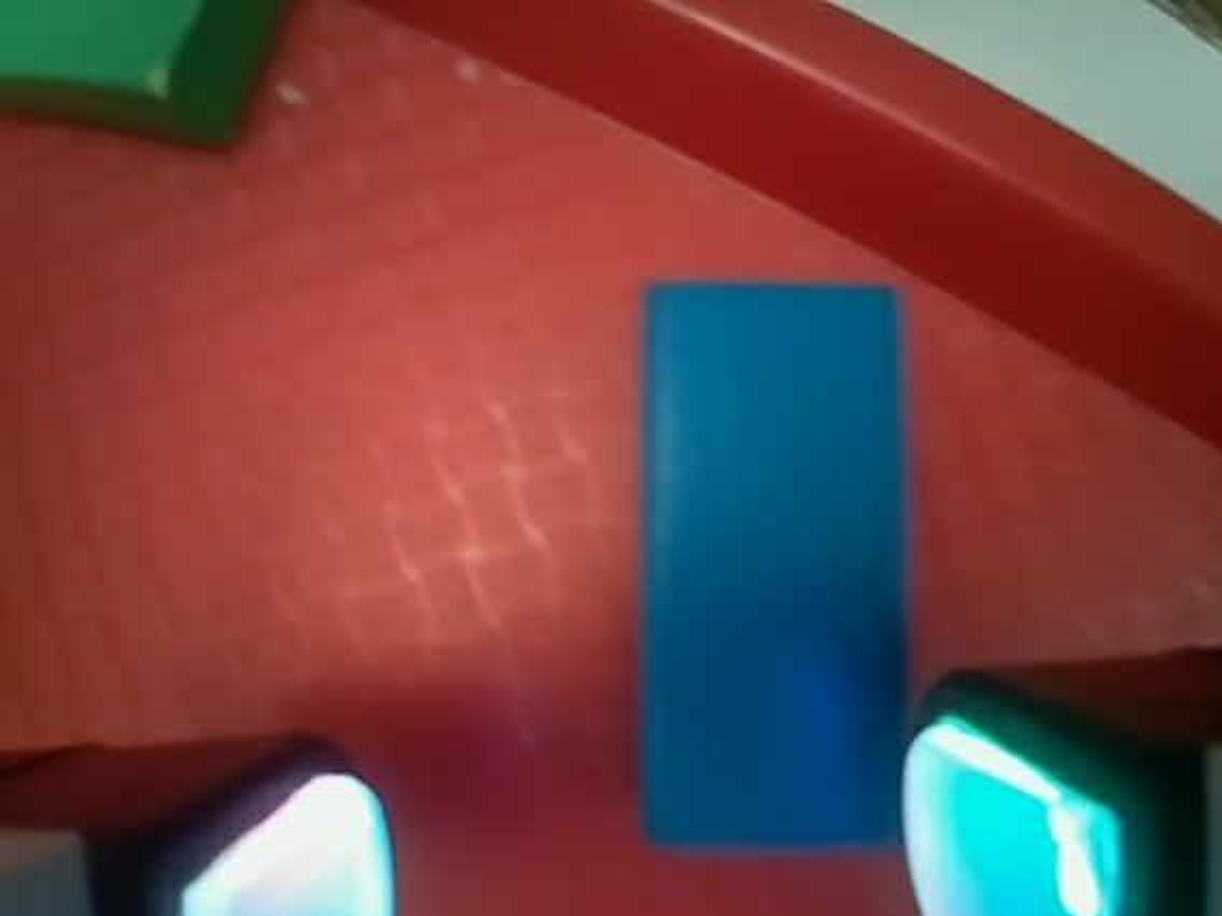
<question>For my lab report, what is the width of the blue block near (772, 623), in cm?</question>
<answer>Best guess: 2.8cm.</answer>
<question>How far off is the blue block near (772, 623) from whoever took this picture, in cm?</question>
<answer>That's 7.6cm.</answer>
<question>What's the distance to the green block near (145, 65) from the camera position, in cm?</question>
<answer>Somewhere near 8.0cm.</answer>
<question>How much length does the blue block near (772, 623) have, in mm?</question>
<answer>It comes to about 60mm.</answer>
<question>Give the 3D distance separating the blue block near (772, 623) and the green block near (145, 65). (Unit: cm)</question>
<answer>~10.2cm</answer>
